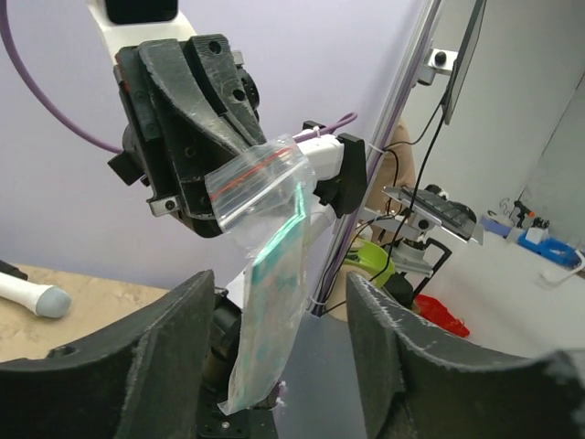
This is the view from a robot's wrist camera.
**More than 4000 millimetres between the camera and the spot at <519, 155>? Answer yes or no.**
no

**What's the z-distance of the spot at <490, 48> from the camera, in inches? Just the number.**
87.1

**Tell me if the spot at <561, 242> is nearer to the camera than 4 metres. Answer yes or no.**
yes

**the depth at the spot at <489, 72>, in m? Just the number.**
2.274

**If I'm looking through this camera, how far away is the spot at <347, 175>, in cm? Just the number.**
49.6

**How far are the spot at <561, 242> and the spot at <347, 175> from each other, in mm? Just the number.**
2595

